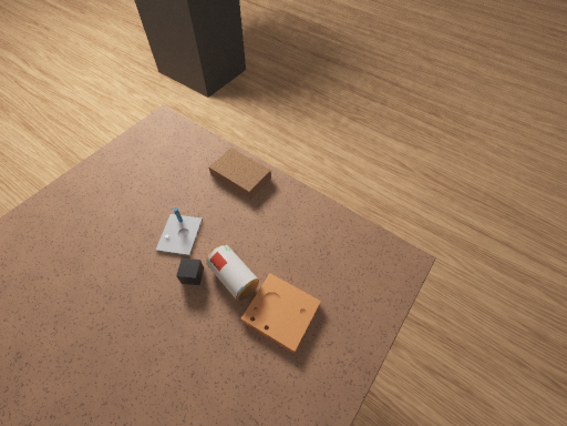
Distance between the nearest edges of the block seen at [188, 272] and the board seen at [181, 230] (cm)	2.7 cm
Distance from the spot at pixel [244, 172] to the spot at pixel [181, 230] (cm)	23.3 cm
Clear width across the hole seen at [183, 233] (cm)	2.9 cm
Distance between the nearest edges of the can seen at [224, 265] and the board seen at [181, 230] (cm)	6.2 cm
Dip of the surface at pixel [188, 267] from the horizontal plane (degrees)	0°
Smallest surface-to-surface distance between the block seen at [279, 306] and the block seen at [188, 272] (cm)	13.3 cm
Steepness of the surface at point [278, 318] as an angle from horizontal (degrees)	0°
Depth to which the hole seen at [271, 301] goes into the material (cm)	0.3 cm
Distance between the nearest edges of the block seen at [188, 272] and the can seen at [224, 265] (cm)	1.3 cm
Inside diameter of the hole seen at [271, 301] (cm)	4.2 cm
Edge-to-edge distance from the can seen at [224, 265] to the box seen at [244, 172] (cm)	17.1 cm
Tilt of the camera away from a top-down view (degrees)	34°
